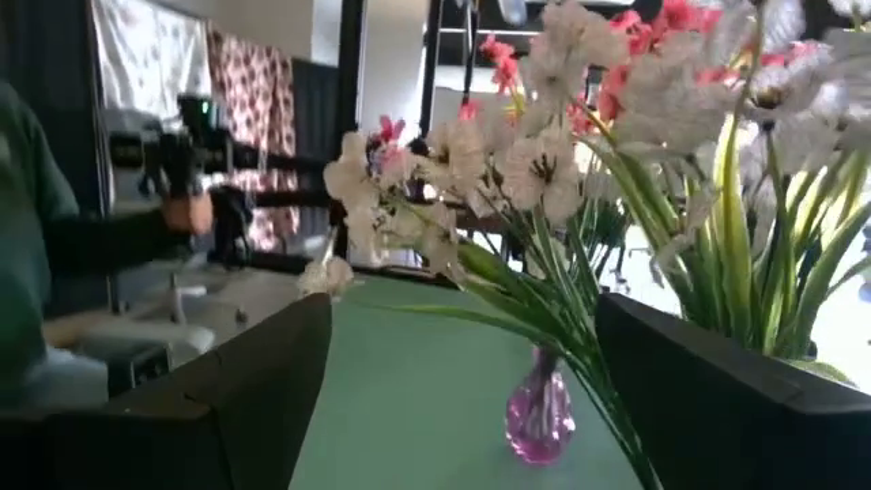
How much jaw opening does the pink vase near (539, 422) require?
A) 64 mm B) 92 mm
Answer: A
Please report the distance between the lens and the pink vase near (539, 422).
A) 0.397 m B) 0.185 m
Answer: A
